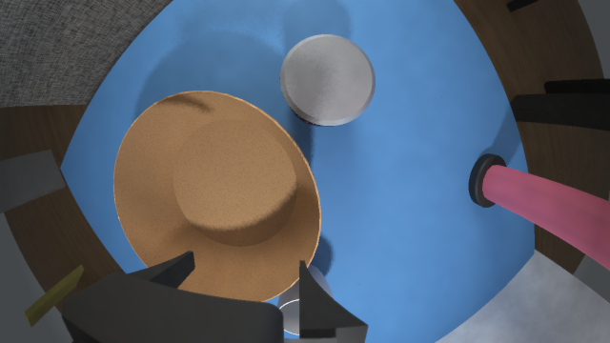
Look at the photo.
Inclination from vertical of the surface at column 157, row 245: 6°
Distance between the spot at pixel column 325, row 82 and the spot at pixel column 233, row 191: 19 cm
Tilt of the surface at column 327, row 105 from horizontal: 0°
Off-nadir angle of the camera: 12°
